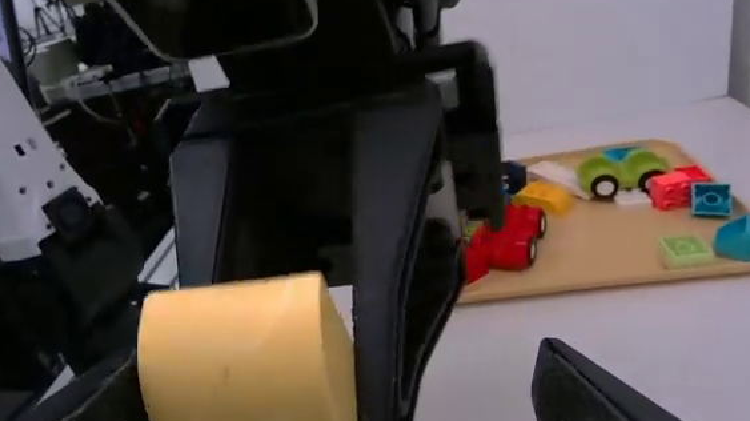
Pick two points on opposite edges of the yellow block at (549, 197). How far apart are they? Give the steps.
Actual size ≈ 5.7 cm
Edges: (519, 190), (571, 202)
Size in pixels = √((571 - 519)² + (202 - 190)²) = 53 px
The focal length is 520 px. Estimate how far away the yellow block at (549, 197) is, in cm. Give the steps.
Distance = focal length · actual size / size in pixels = 520 · 5.7 / 53 = 55.9 cm
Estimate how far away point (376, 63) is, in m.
0.145
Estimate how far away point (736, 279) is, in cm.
43.9
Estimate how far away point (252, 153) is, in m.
0.139
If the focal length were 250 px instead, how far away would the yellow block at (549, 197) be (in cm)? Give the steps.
Distance = focal length · actual size / size in pixels = 250 · 5.7 / 53 = 26.9 cm
